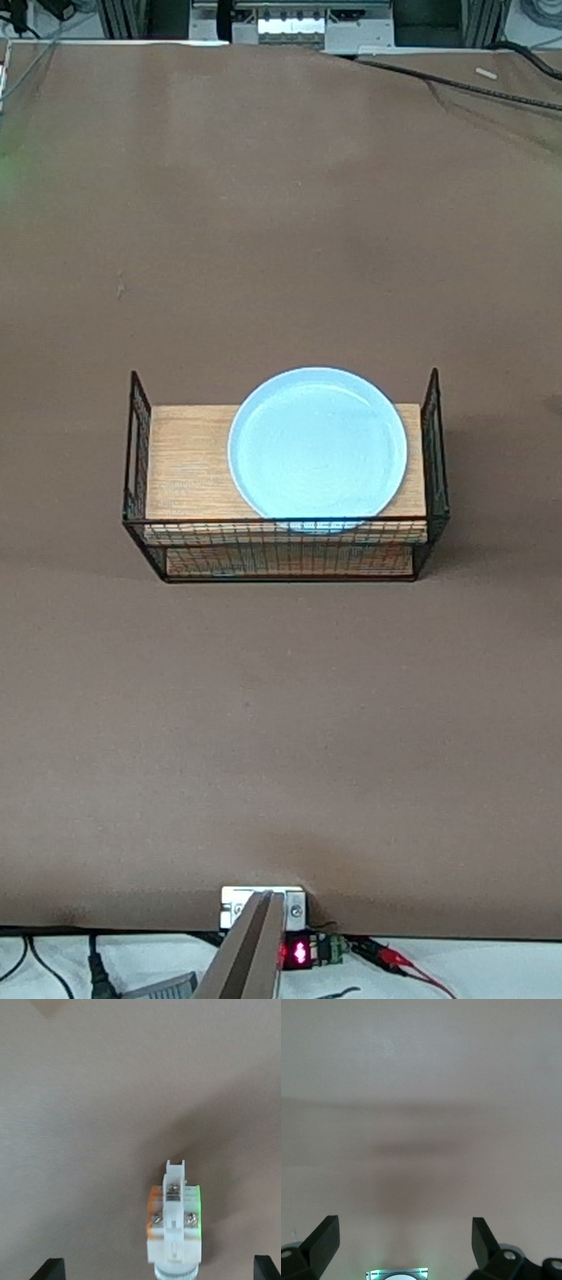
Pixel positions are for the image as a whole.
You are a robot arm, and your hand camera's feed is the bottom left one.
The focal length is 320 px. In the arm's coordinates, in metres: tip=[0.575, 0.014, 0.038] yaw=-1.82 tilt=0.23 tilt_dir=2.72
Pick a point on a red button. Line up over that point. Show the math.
Red button: at (174, 1230)
Where the gripper would land: (162, 1252)
Offset right in the image ≈ 0.006 m
Offset up in the image ≈ 0.014 m
Image right, in the arm's axes = (cos(yaw), sin(yaw)) = (cos(-1.82), sin(-1.82)) = (-0.247, -0.969)
Image up, in the arm's axes = (-sin(yaw), cos(yaw)) = (0.969, -0.247)
Move = offset right × image right + offset up × image up = 0.006 × (-0.247, -0.969) + 0.014 × (0.969, -0.247) = (0.012, -0.009) m
Target = tip + move = (0.575, 0.014) + (0.012, -0.009) = (0.587, 0.005) m
Length of the move = √(0.012² + (-0.009)²) = 0.015 m
Lined up already (within 0.02 m)? 0.015 < 0.02, so yes
